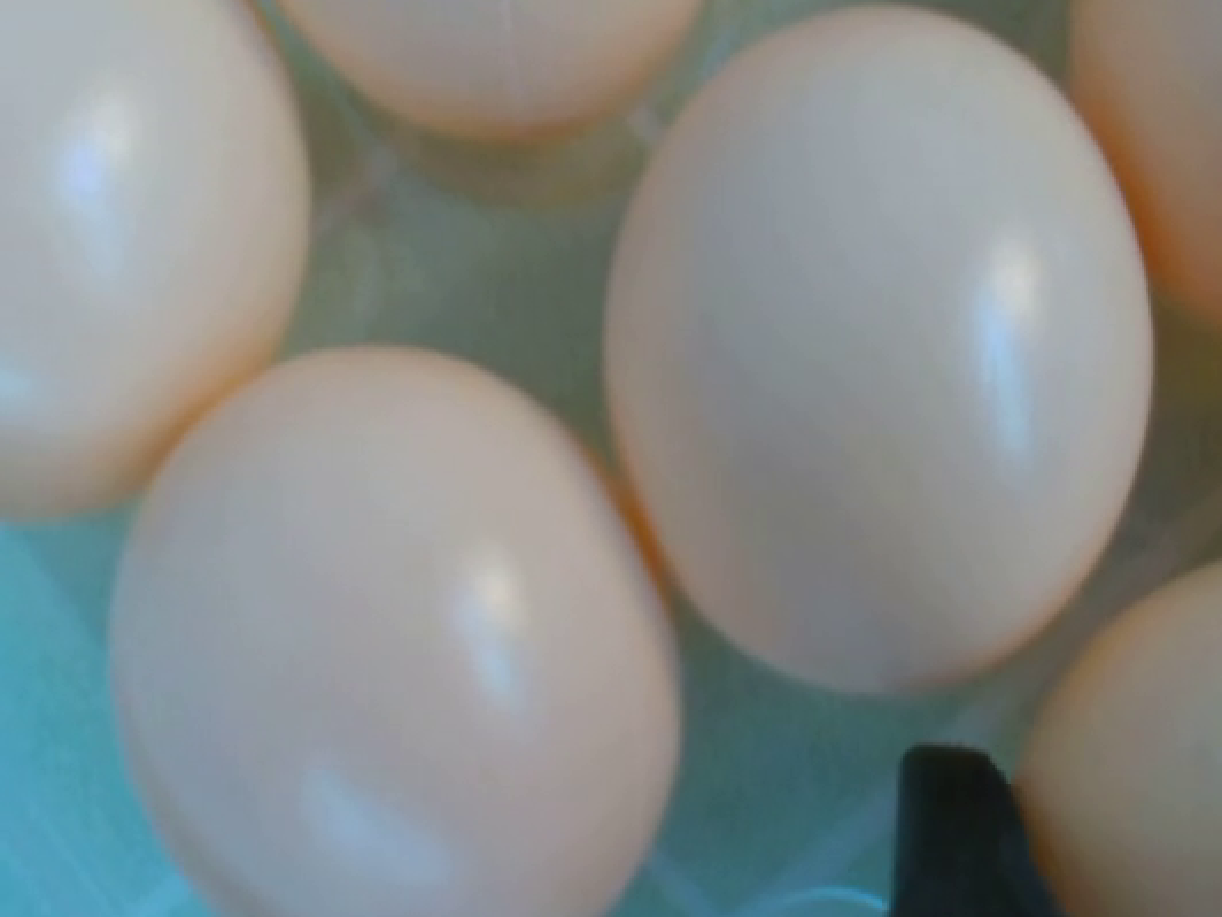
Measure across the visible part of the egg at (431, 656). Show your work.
True span: about 4.2 cm
Endpoints: (148, 807), (637, 547)
Apparent span = sqrt((637 - 148)^2 + (807 - 547)^2) = 554 px
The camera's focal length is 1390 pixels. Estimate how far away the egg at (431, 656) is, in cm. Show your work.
Depth = focal length * true span / apparent span = 1390 * 4.2 / 554 = 10.5 cm
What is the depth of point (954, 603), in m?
0.102
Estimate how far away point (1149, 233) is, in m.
0.110
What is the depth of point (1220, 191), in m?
0.104
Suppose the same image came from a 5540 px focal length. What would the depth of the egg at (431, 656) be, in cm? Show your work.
Depth = focal length * true span / apparent span = 5540 * 4.2 / 554 = 42.0 cm
